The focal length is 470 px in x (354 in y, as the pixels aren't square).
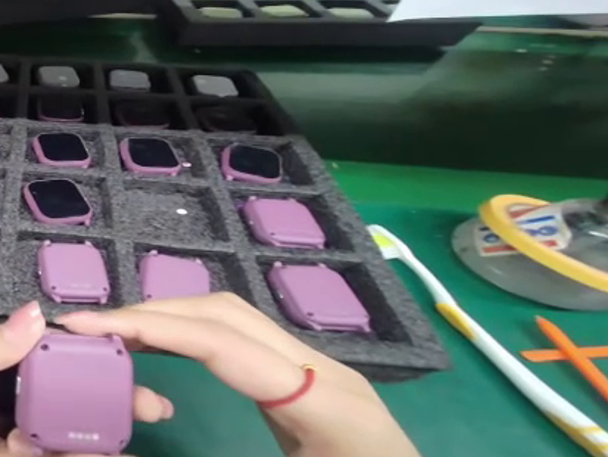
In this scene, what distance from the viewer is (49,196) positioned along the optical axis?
0.994 feet

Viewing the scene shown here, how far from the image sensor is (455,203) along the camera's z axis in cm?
54.7

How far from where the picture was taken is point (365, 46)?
0.711 meters

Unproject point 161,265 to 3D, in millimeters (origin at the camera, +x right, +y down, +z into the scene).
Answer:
(-62, 32, 310)

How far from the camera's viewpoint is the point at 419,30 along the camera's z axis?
0.737 metres

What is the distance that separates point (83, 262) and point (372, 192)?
283 millimetres

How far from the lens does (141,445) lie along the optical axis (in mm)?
276

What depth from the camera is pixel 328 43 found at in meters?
0.680

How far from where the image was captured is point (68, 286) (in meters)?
0.267

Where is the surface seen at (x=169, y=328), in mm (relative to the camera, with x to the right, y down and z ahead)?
(-34, 45, 177)

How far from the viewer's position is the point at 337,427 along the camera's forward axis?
18.2cm

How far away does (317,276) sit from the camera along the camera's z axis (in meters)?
0.359

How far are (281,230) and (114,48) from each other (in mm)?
463

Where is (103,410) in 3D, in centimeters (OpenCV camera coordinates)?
(-5.2, 8.2, 16.8)
